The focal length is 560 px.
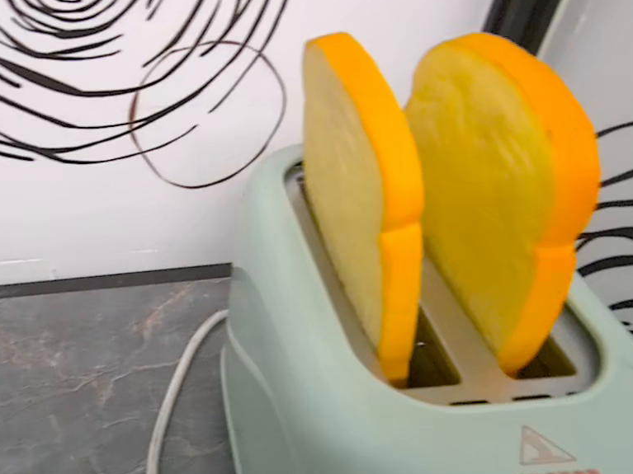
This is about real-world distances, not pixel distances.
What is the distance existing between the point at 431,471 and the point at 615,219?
28.9 cm

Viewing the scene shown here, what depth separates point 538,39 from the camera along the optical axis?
1.524 ft

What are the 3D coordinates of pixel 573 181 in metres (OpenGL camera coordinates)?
(0.070, 0.014, -0.196)

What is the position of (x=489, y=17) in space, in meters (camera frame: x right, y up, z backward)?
(0.114, 0.147, -0.473)

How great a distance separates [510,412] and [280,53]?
302 millimetres

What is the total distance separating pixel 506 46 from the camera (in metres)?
0.223

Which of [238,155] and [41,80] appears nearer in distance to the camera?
[41,80]

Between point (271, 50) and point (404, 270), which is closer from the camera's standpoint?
point (404, 270)

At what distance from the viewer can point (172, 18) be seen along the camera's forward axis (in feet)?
1.271

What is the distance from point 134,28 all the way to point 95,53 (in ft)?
0.108

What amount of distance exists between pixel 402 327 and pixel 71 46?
29.6 cm

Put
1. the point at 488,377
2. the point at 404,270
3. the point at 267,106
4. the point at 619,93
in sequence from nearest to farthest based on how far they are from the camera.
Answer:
the point at 404,270 < the point at 488,377 < the point at 619,93 < the point at 267,106

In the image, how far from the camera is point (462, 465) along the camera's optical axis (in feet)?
0.622

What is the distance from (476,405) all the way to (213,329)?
0.256 meters

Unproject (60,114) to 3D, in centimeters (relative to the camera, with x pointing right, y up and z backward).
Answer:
(-19.2, 8.9, -39.0)

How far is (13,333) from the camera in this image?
0.385m

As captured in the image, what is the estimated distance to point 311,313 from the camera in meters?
0.225

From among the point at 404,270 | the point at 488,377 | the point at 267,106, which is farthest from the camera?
the point at 267,106

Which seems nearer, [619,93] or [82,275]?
[619,93]

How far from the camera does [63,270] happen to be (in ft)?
1.513

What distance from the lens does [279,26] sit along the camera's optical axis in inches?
16.56

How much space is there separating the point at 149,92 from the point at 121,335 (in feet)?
0.578

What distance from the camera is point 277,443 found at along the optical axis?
0.242 meters
